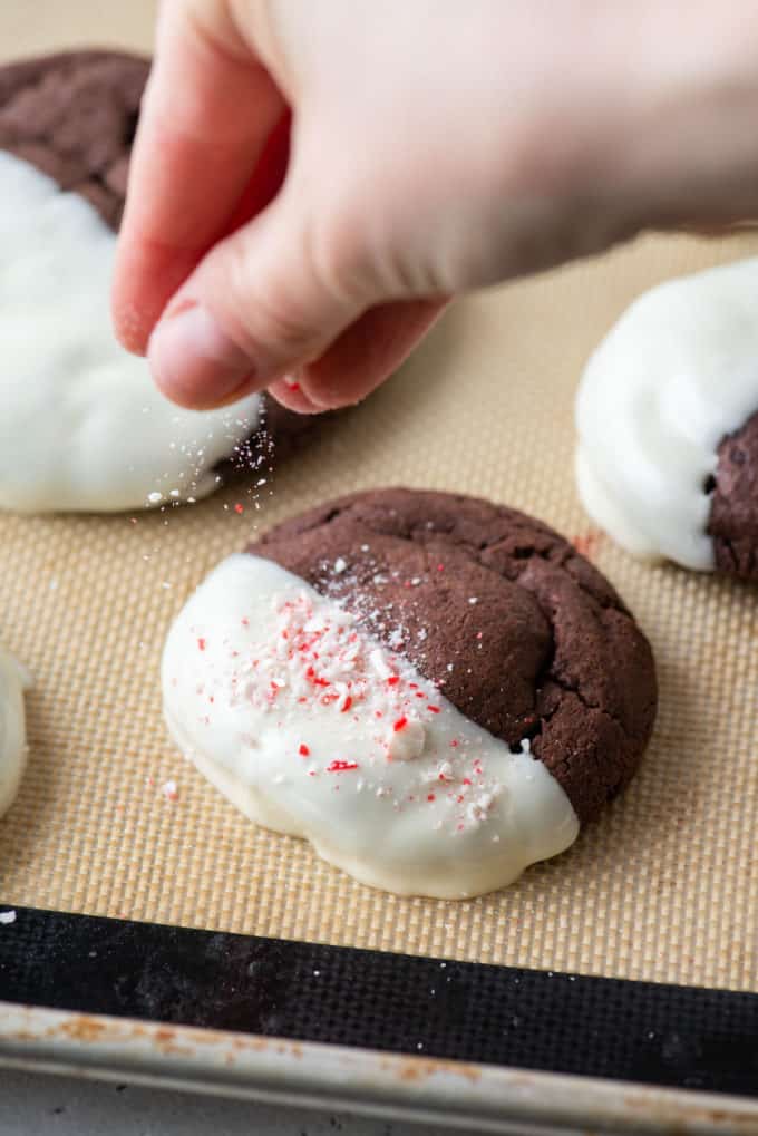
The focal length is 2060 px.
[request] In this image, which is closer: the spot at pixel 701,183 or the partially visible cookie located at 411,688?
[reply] The spot at pixel 701,183
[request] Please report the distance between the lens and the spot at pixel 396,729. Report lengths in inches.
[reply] 11.7 in
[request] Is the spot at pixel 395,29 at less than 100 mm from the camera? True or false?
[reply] False
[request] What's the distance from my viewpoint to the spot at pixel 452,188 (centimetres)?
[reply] 20.7 cm
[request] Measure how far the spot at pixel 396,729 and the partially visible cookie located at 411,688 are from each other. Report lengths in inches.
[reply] 0.3 in
